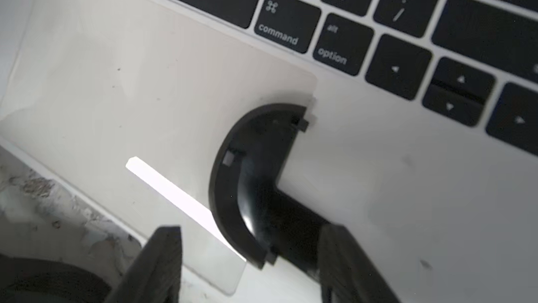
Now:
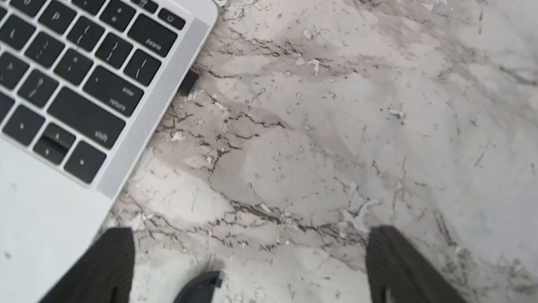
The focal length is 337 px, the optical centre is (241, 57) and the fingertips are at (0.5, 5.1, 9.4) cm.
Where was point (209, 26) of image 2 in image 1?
out of view
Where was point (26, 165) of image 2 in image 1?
[423, 127]
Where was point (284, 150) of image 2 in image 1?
out of view
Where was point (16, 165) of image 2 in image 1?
[407, 127]
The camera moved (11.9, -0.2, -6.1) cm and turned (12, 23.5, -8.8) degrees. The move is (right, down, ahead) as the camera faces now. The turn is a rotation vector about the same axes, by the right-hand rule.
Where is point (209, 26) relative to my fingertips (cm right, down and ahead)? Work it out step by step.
Match in image 1: out of view, so can't triangulate
Depth ≈ 20.5 cm
Right of the camera ≈ -1.9 cm
Down from the camera ≈ -1.7 cm
Offset = (right, down, depth) - fingertips = (-1.9, -1.7, 20.5) - (0.5, 5.1, 9.4) = (-2.4, -6.8, 11.1) cm
Between the fingers? no
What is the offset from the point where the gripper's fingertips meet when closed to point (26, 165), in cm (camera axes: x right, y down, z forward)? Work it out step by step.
Match in image 1: (423, 127)
Lens distortion: small
With the camera's turn undone = (423, 127) rotated by (-12, -23.5, 8.8) degrees = (259, 209)
Parallax in x = 259 - 26 = 233 px
Pixels from centre = 259 - 241 = 18 px
Depth = (focal length × move right - pixels from centre × move ahead) / parallax = (337 × 11.9 - 18 × (-6.1)) / 233 = (4010.3 - (-109.8)) / 233 = 4120.1 / 233 = 17.7 cm
Right of the camera ≈ -11.3 cm
Down from the camera ≈ 5.3 cm
Offset = (right, down, depth) - fingertips = (-11.3, 5.3, 17.7) - (0.5, 5.1, 9.4) = (-11.8, 0.2, 8.3) cm
Between the fingers? no
